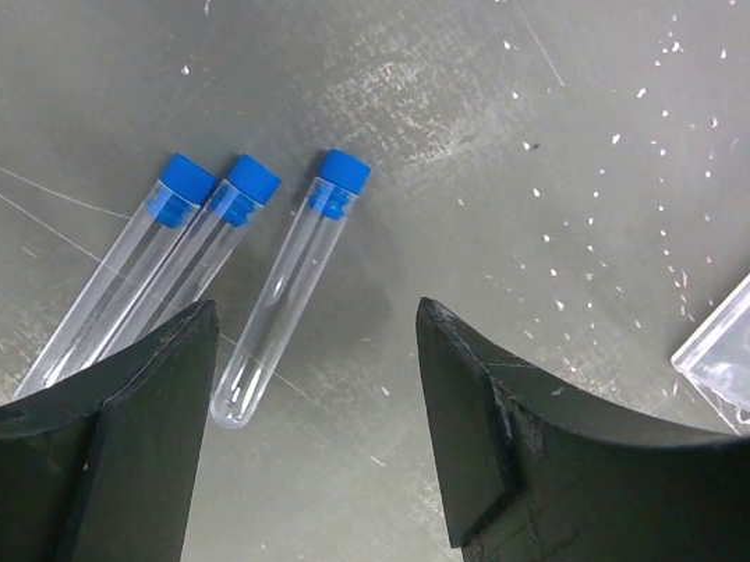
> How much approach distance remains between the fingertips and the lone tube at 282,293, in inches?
0.4 inches
